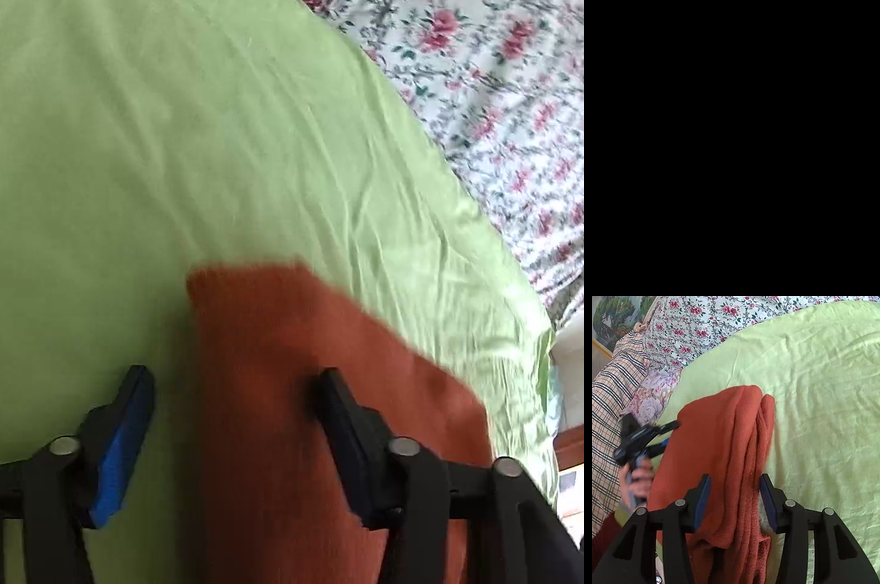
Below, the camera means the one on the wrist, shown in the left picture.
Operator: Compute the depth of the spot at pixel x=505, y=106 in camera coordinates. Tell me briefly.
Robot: Roughly 37.6 cm from the viewpoint.
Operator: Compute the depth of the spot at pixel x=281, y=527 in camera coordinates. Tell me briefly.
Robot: Roughly 9.5 cm from the viewpoint.
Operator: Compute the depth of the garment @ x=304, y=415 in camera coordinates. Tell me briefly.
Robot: Roughly 11.4 cm from the viewpoint.
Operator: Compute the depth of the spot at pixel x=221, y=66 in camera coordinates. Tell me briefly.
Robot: Roughly 19.1 cm from the viewpoint.
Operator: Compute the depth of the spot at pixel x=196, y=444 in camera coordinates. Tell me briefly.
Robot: Roughly 12.3 cm from the viewpoint.
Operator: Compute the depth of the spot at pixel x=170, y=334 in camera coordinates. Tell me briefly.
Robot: Roughly 12.9 cm from the viewpoint.
